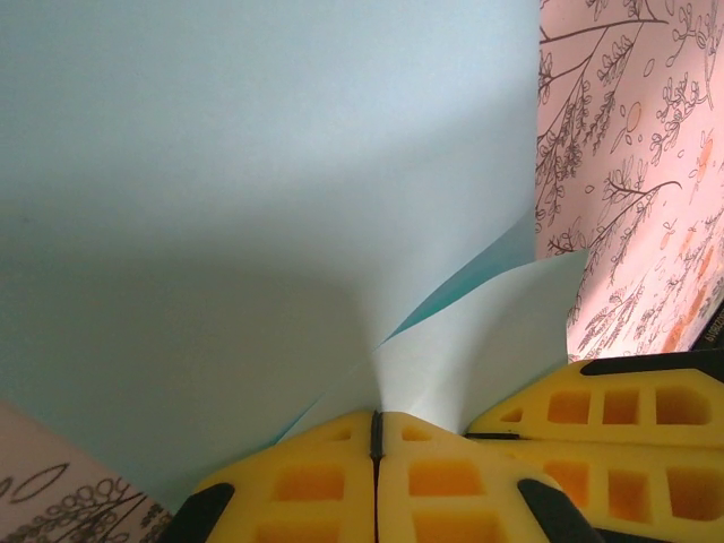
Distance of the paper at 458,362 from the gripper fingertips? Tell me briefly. The gap between the jaw tips and the paper at 458,362 is about 1.1 inches.
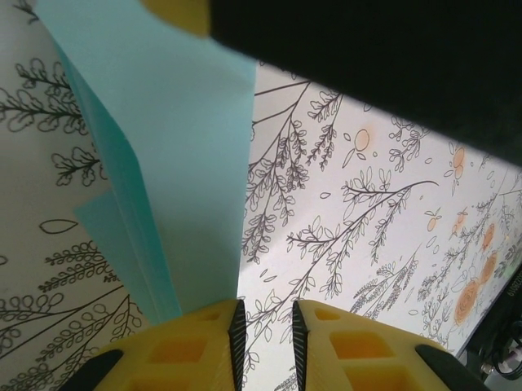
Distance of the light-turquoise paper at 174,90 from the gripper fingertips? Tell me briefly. The gap between the jaw tips and the light-turquoise paper at 174,90 is about 2.6 inches.
